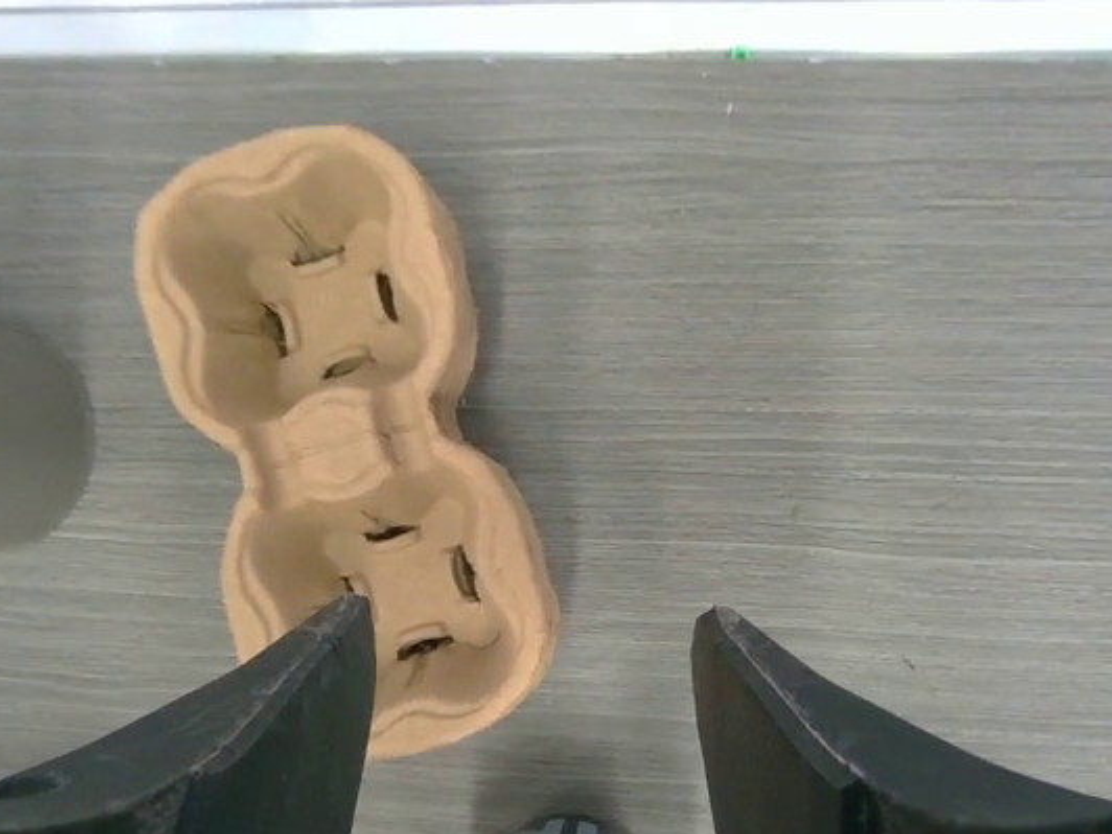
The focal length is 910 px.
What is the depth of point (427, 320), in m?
0.307
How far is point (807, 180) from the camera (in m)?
0.367
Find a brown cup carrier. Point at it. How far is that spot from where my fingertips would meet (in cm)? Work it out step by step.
Where the fingertips would meet: pixel (530, 623), depth ≈ 14.9 cm
Brown cup carrier: pixel (297, 241), depth ≈ 34.0 cm
Ahead = object depth − fingertip depth = 34.0 − 14.9 = 19.1 cm
Right of the fingertips ≈ -9.2 cm
Down from the fingertips ≈ -12.0 cm
Distance = √(ahead² + right² + down²) = √(19.1² + (-9.2)² + (-12.0)²) = 24.4 cm
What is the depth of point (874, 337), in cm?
36.3
